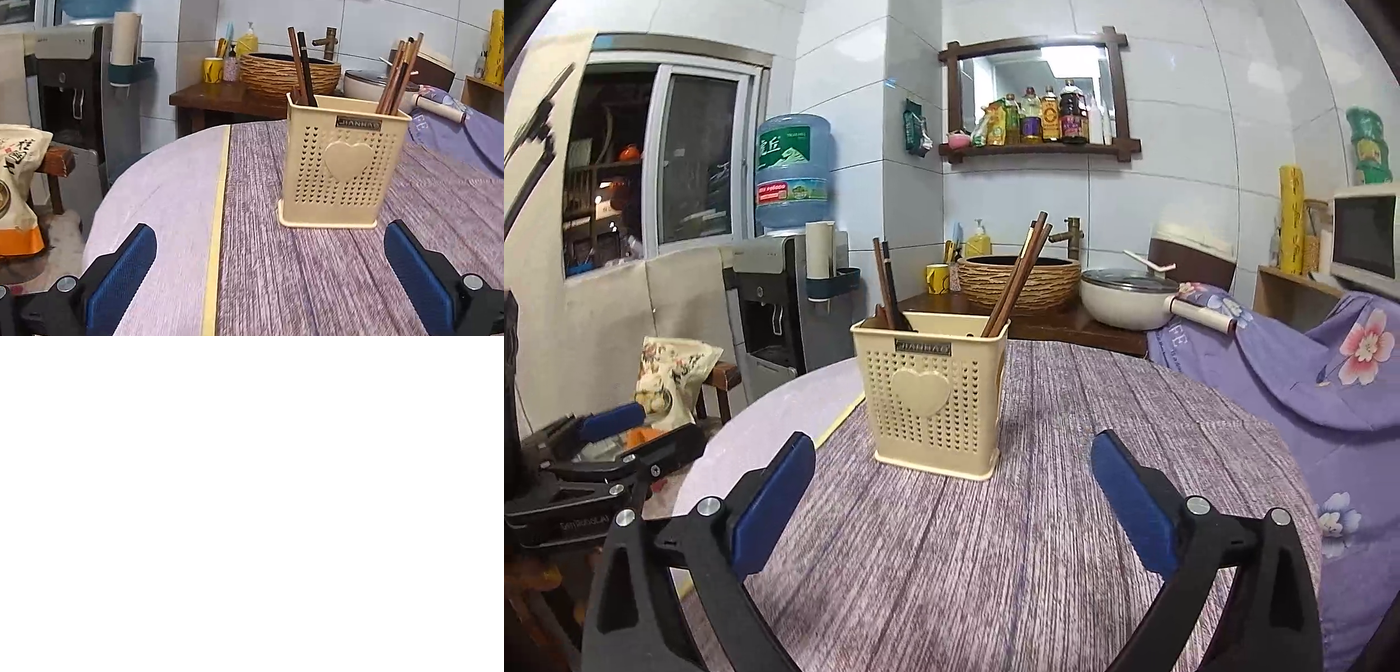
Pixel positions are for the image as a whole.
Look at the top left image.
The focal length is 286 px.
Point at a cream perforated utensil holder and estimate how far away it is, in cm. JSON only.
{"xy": [343, 164], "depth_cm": 31.6}
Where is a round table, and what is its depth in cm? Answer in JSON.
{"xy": [318, 295], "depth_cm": 24.7}
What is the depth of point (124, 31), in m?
0.739
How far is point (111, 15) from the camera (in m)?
0.817
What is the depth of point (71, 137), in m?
0.840
